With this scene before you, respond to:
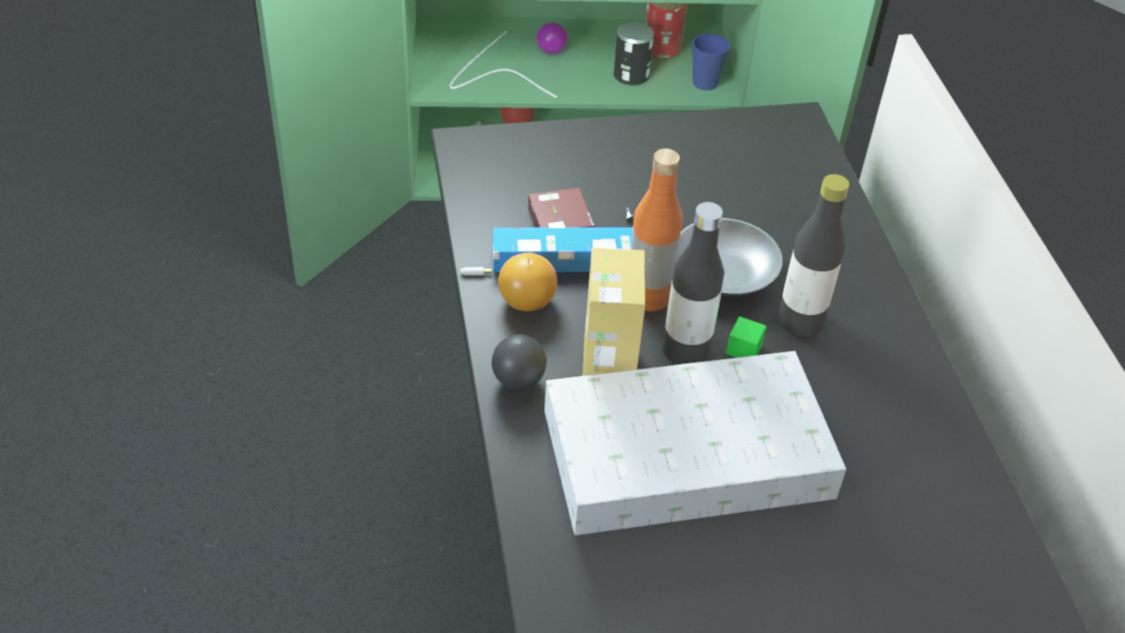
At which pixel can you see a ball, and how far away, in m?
(518, 362), 1.520 m

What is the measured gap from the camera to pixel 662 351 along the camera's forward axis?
63.89 inches

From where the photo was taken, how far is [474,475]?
7.404ft

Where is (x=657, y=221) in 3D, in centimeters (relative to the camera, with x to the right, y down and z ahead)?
(11.6, -11.6, 156.6)

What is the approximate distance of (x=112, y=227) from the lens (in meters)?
2.656

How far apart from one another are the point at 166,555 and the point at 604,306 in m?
1.045

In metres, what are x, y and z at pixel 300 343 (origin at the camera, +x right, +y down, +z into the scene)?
(-0.500, 0.051, 2.455)

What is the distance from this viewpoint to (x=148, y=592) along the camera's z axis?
2065 mm

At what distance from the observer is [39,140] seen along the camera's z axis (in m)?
2.840

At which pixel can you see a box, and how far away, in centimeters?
[690,442], 144.9 centimeters

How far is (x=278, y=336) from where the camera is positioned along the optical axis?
2465 mm

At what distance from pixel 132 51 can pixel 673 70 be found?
133.1 centimetres

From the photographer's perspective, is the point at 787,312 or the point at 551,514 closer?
the point at 551,514

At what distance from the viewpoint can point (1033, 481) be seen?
5.511 ft

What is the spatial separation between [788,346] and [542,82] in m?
1.172

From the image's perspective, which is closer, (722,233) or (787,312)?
(787,312)

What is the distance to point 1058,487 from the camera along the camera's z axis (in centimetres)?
161.8

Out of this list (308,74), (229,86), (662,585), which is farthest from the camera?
(229,86)

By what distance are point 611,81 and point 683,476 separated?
1.400 meters
